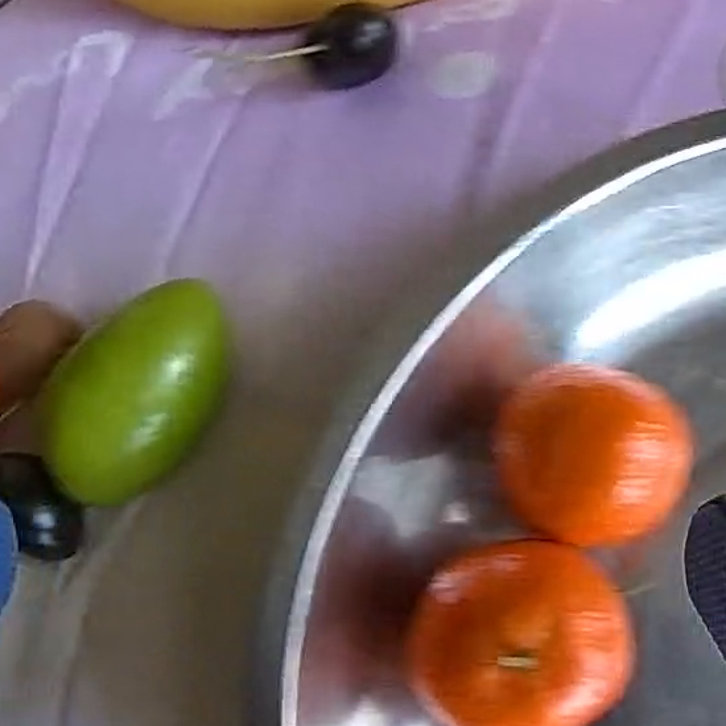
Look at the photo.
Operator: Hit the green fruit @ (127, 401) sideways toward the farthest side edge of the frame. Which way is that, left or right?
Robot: Right
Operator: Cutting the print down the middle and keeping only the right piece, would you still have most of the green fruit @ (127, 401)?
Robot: No
